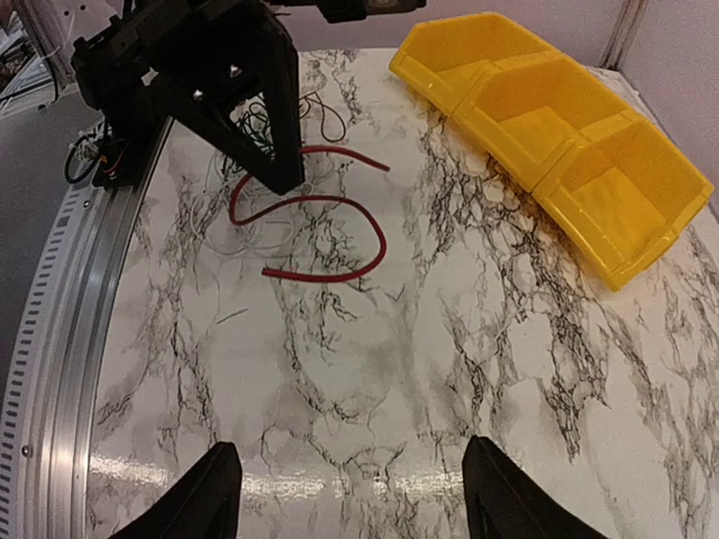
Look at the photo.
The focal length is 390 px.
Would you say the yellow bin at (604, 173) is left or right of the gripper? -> right
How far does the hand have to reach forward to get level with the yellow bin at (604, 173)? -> 31.9 centimetres
